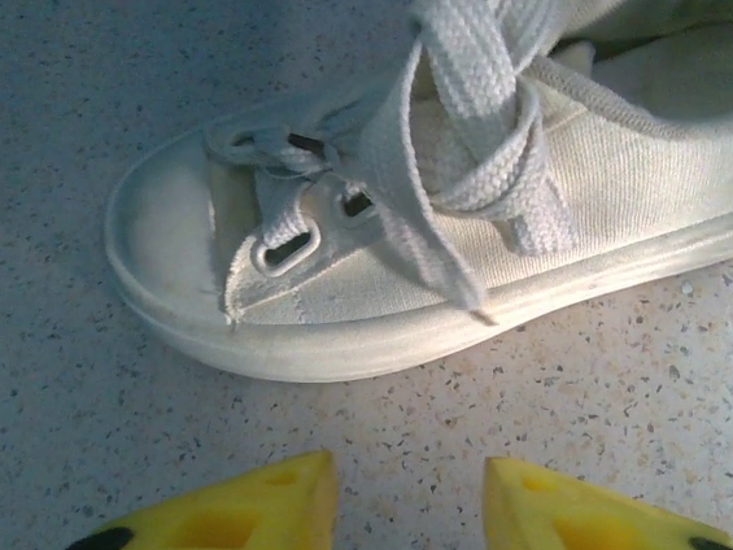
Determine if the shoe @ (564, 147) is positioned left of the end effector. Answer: No.
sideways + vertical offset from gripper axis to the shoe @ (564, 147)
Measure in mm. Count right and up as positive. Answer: (34, 52)
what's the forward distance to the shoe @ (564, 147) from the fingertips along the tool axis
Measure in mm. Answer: 49
